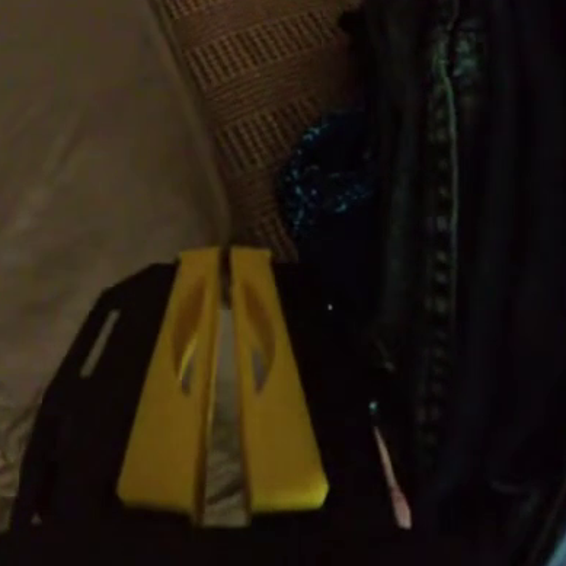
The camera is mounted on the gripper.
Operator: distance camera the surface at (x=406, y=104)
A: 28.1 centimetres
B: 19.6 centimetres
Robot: B
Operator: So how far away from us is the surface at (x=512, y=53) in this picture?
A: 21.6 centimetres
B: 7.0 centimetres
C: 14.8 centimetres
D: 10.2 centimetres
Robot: C
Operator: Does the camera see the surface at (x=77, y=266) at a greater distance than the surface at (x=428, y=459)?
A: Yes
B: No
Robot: A
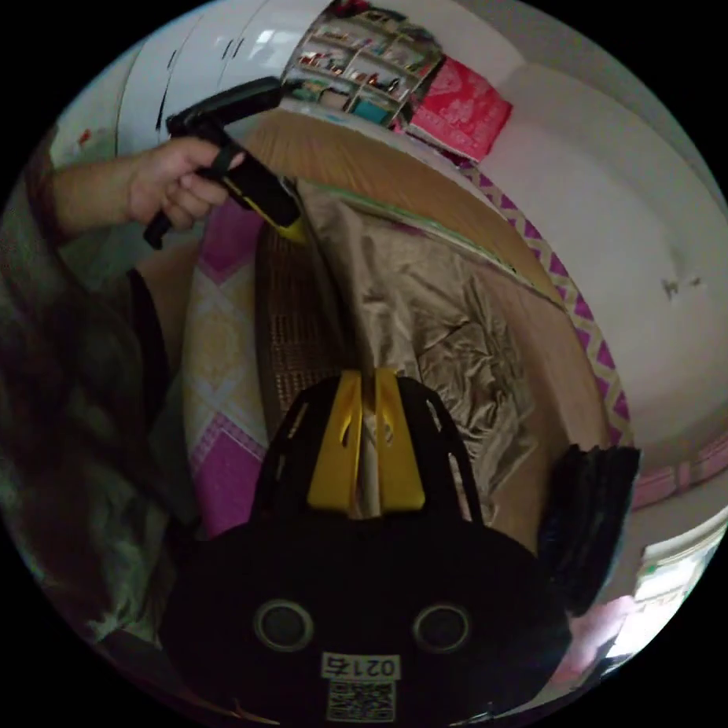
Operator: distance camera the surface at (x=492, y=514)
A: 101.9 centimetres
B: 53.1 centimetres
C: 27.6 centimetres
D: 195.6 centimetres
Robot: C
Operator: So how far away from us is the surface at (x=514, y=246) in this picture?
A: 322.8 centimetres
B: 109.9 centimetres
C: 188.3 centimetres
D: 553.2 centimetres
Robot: B
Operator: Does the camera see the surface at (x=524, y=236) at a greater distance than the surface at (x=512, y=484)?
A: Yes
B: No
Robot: A
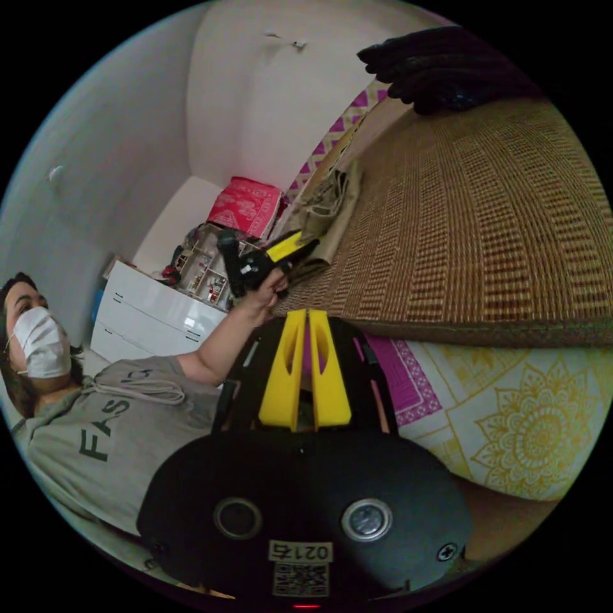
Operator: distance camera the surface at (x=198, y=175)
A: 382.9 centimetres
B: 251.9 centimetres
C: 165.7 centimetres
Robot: B
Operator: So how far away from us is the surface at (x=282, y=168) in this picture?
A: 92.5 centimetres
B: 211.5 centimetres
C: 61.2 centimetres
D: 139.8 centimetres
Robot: B
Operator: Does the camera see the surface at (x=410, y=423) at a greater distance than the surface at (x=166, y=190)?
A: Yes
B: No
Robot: B
